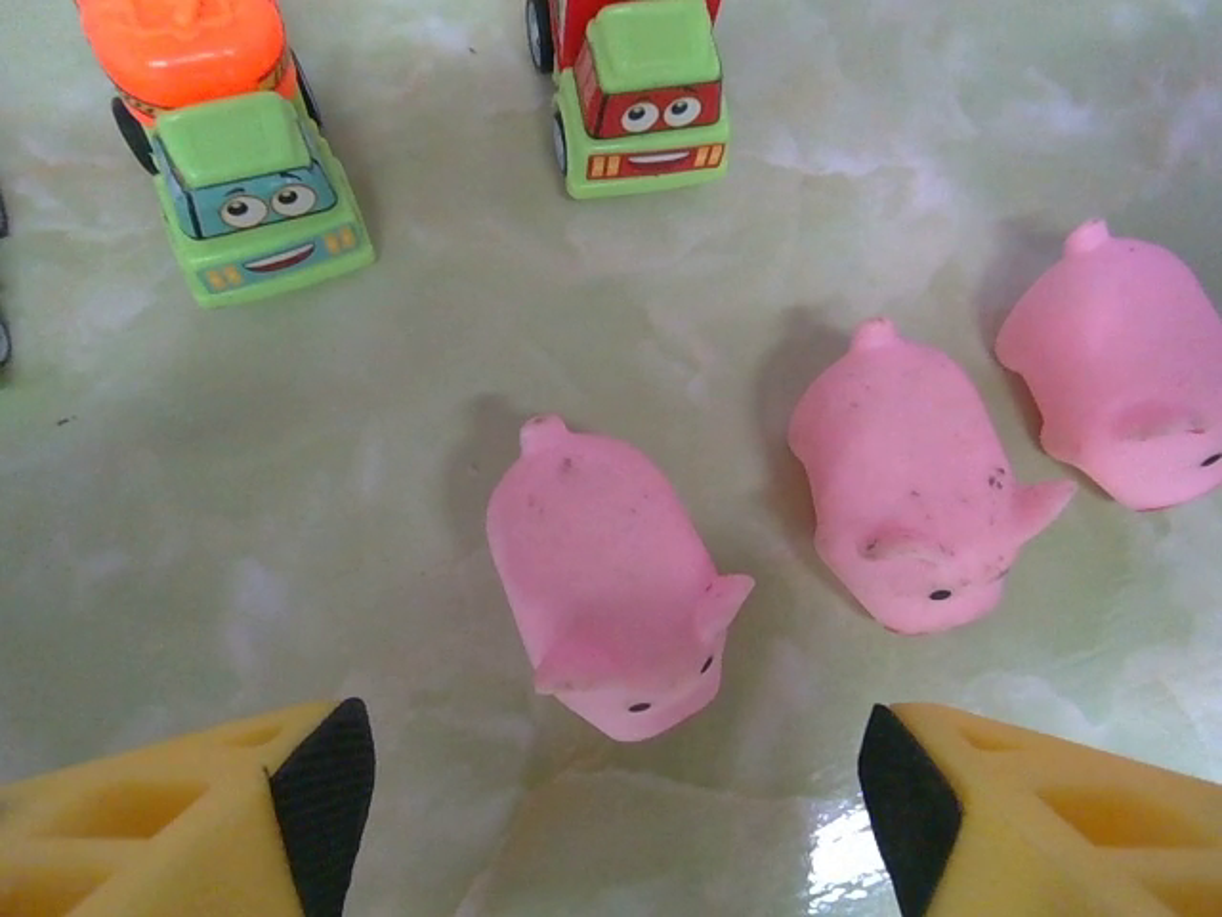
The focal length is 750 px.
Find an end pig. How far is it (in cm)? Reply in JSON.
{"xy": [1123, 392], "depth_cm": 11.9}
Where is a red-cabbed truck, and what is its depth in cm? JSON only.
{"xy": [640, 96], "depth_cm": 11.8}
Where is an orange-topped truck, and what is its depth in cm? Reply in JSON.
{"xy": [230, 163], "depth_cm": 10.5}
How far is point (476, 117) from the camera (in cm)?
14.1
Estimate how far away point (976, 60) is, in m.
0.155
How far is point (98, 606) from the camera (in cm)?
11.8
